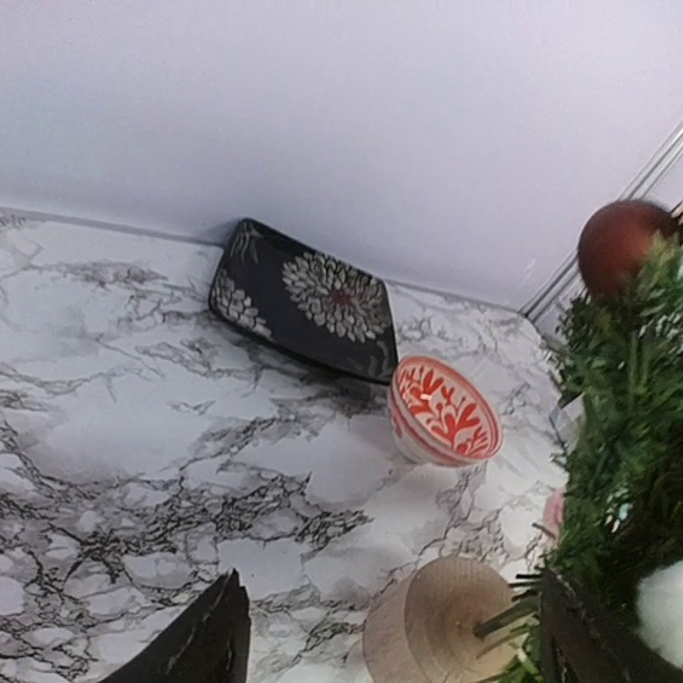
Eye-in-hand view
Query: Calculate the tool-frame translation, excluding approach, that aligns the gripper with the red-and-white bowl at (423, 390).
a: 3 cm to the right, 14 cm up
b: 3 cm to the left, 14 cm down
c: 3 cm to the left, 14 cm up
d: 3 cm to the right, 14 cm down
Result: d
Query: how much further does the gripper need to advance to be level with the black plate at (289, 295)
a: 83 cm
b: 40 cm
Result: b
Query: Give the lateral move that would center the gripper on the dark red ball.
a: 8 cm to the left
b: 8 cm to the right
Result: b
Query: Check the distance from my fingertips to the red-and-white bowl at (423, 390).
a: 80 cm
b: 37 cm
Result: b
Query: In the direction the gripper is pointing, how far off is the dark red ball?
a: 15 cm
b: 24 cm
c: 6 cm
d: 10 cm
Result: d
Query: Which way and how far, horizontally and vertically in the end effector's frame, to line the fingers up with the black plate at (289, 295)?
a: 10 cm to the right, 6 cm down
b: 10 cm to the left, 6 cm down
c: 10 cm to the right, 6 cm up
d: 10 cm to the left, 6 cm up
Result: b
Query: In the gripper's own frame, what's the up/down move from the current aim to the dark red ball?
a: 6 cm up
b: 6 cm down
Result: a
